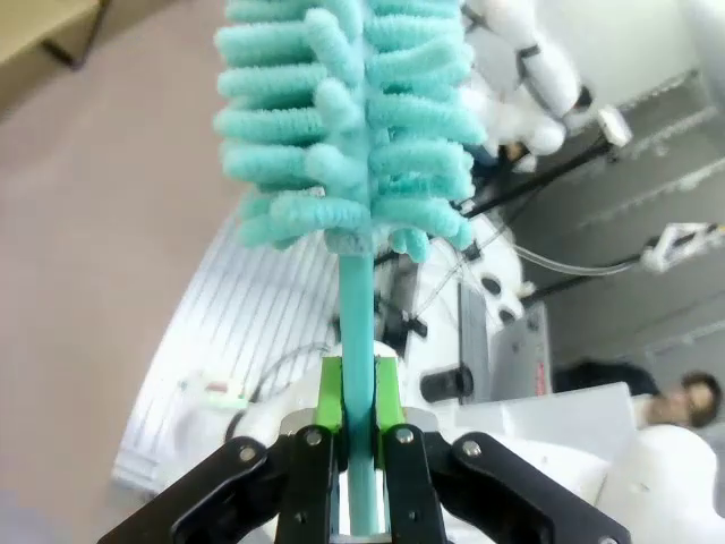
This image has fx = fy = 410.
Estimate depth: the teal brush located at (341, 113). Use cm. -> Approx. 8.7 cm.
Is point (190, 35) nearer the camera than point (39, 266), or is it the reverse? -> Point (39, 266).
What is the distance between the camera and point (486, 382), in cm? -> Approx. 112.2 cm.
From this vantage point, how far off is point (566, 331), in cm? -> Approx. 270.9 cm.
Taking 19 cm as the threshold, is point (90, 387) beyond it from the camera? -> Yes.
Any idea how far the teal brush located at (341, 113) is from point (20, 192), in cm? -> Approx. 57.9 cm.
